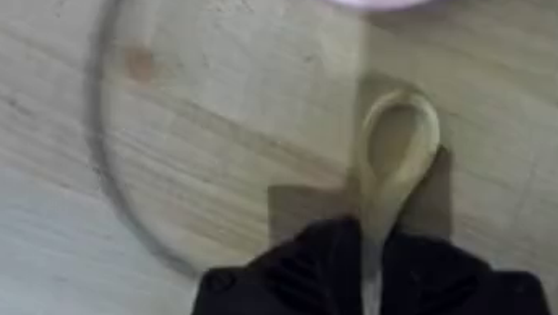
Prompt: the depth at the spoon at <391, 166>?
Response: approx. 194 millimeters

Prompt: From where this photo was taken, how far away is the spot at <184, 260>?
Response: approx. 220 millimeters

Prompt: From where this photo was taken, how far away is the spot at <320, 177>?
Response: approx. 200 millimeters

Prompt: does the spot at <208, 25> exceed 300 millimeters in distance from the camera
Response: no

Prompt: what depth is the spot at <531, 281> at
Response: approx. 150 millimeters

